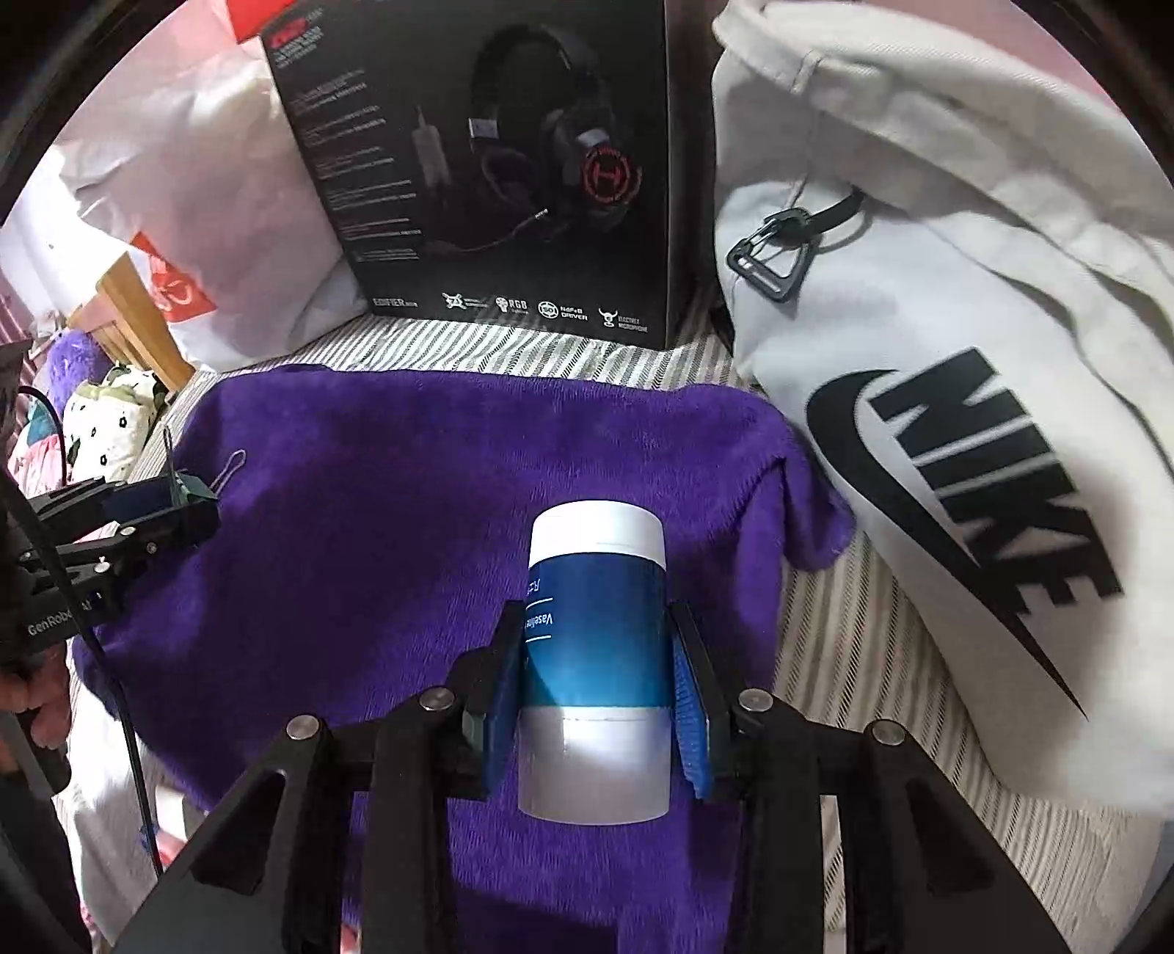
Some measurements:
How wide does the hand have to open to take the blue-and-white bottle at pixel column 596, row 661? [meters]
Probably around 0.032m.
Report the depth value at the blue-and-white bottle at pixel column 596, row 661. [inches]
3.3in or so.
